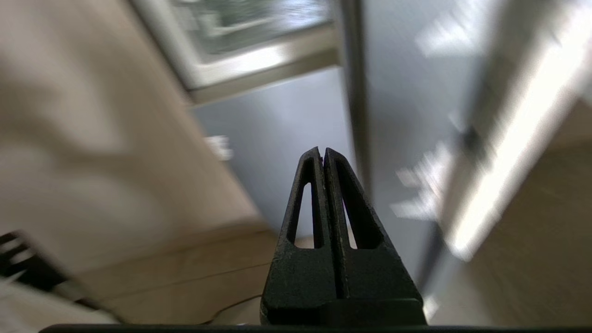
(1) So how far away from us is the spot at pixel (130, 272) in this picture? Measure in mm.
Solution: 1344 millimeters.
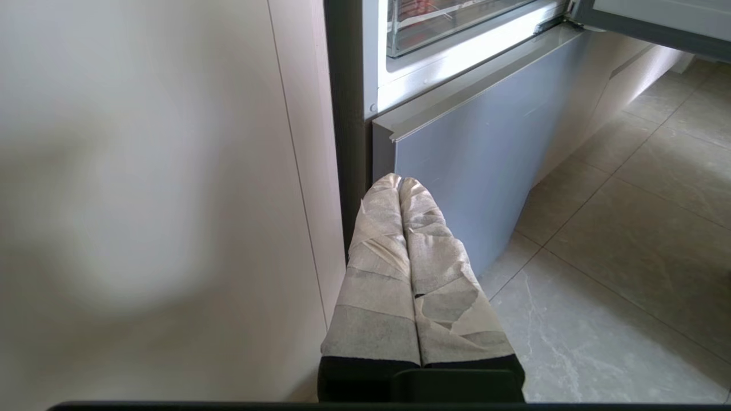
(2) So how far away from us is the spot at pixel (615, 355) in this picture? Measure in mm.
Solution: 1094 millimeters.
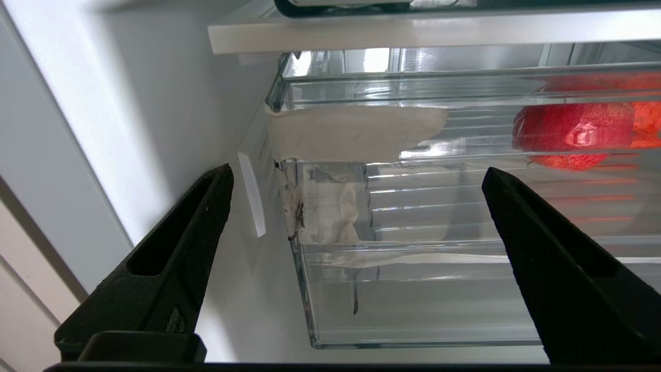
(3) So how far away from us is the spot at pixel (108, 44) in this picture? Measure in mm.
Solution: 87 millimeters.
